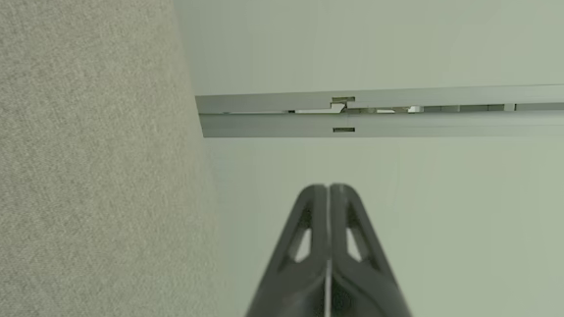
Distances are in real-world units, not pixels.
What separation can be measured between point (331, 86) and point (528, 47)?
28.5 centimetres

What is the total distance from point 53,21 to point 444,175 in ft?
2.190

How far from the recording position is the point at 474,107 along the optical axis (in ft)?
2.369

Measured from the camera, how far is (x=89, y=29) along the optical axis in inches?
10.53

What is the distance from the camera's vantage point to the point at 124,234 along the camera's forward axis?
11.61 inches

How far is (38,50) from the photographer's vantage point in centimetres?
22.7

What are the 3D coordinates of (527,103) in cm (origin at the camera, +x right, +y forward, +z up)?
(37.5, 70.4, 8.5)

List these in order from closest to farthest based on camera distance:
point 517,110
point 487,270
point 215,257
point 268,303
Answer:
1. point 268,303
2. point 215,257
3. point 517,110
4. point 487,270

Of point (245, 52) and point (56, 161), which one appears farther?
point (245, 52)

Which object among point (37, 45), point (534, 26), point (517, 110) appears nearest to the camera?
point (37, 45)

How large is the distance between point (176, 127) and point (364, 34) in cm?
38.6

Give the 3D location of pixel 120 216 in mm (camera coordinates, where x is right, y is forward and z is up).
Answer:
(-96, 291, -35)

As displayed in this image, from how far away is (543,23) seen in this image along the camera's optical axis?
634mm

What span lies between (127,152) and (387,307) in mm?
261

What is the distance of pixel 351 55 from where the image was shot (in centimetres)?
69.4

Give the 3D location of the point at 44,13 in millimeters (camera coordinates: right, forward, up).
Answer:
(-111, 232, 68)

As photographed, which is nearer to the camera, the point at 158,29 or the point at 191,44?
the point at 158,29

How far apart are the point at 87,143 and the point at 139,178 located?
0.060 metres

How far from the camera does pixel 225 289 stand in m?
0.480

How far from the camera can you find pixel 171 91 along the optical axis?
0.375 meters

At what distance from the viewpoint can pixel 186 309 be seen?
1.256 ft

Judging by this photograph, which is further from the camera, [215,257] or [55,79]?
[215,257]

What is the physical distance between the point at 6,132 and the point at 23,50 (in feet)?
0.126
